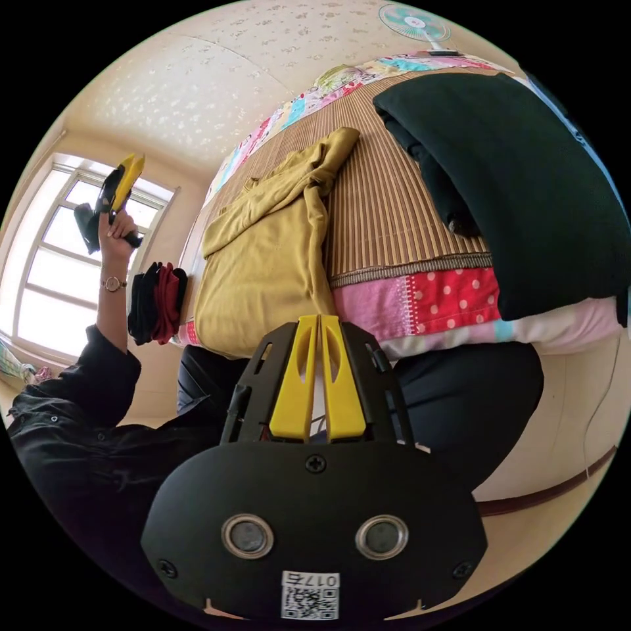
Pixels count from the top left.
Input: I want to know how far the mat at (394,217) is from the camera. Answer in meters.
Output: 0.266
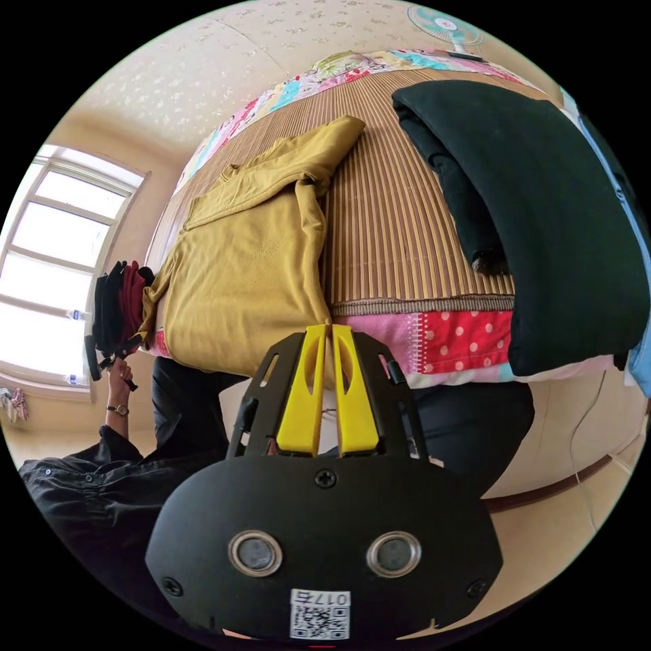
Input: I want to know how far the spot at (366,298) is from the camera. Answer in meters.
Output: 0.256
